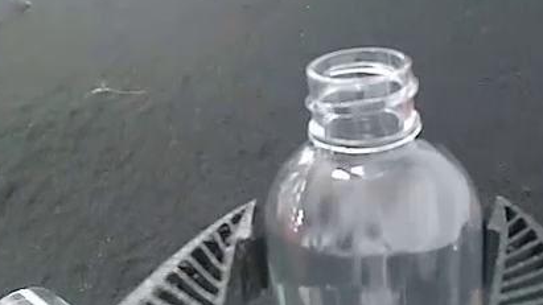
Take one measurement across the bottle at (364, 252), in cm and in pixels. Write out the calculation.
Physical span ≈ 4.4 cm
Edge pixels: (268, 252), (481, 252)
Span in pixels = 481 − 268 = 213 px
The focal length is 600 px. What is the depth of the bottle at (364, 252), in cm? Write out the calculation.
Distance = focal length × physical span / span in pixels = 600 × 4.4 / 213 = 12.4 cm
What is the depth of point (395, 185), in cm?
11.8
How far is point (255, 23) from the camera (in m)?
0.491
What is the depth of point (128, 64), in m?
0.472
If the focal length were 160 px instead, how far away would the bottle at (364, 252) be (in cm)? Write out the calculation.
Distance = focal length × physical span / span in pixels = 160 × 4.4 / 213 = 3.3 cm
